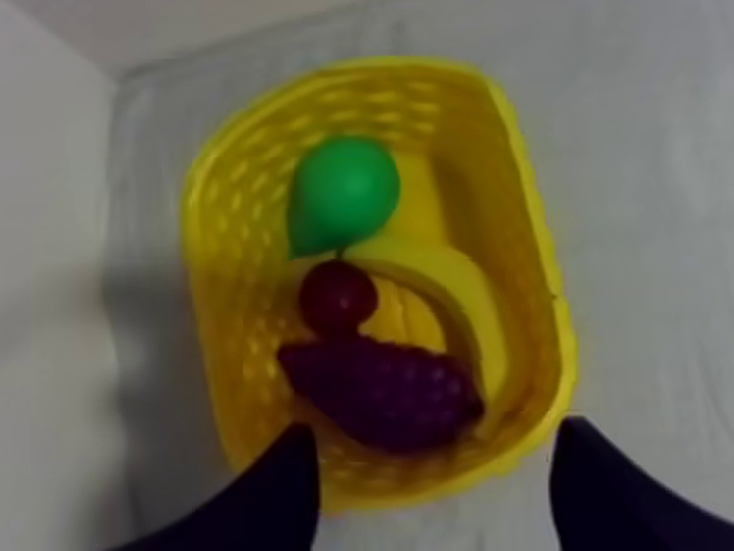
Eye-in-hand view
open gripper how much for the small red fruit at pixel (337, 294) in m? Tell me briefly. That'd be about 0.046 m.
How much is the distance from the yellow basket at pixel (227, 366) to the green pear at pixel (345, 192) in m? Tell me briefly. roughly 0.128 m
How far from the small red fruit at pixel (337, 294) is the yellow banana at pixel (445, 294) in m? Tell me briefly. 0.067 m or so.
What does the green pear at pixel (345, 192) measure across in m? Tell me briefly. Around 0.070 m, I'd say.
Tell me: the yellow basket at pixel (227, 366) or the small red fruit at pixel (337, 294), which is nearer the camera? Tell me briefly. The yellow basket is the nearer one.
